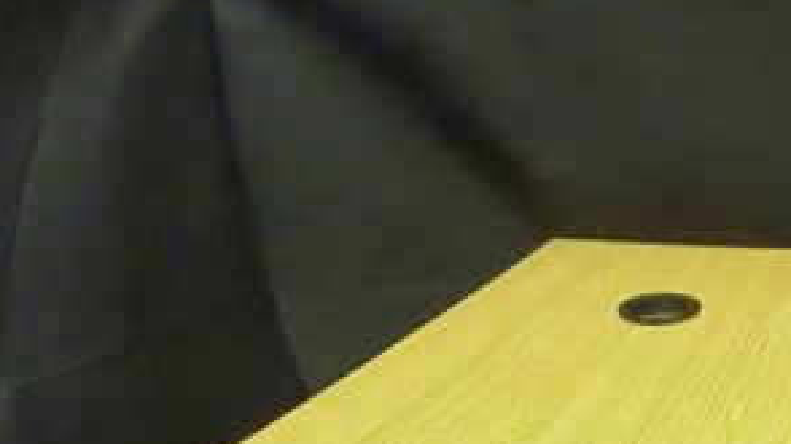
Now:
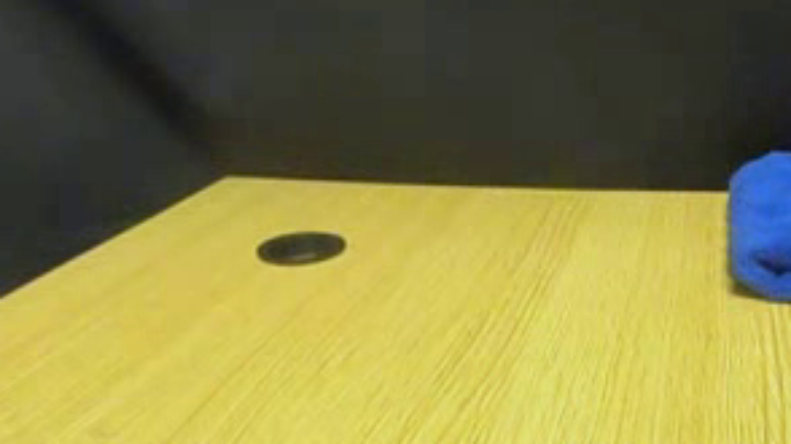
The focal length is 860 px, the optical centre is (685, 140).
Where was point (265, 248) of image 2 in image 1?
[623, 309]
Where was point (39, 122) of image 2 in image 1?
[367, 185]
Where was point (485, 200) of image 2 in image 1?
out of view
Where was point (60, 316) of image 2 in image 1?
[440, 374]
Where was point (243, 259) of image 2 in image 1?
[607, 319]
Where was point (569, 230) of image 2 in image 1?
out of view
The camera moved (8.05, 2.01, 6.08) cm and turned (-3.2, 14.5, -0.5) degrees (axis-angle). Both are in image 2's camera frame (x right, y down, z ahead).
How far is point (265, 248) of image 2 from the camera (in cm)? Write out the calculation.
In image 1: (623, 309)
Lens distortion: too large to triangulate
Estimated depth: about 50.1 cm
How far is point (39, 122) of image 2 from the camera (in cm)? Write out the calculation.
In image 1: (367, 185)
Lens distortion: too large to triangulate
Estimated depth: about 55.1 cm
